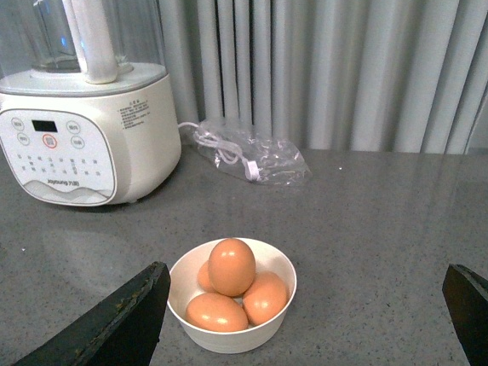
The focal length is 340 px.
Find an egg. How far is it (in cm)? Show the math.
Position in the image: (232, 266)
Edges: (231, 238), (231, 296)
Apparent span = 296 − 238 = 58 px
True span ≈ 5.3 cm
Distance = focal length × true span / apparent span = 340 × 5.3 / 58 = 31.1 cm
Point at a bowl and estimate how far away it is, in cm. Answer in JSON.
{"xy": [231, 338], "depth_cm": 27.5}
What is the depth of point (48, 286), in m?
0.366
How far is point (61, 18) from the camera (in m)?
0.411
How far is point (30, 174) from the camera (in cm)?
44.7
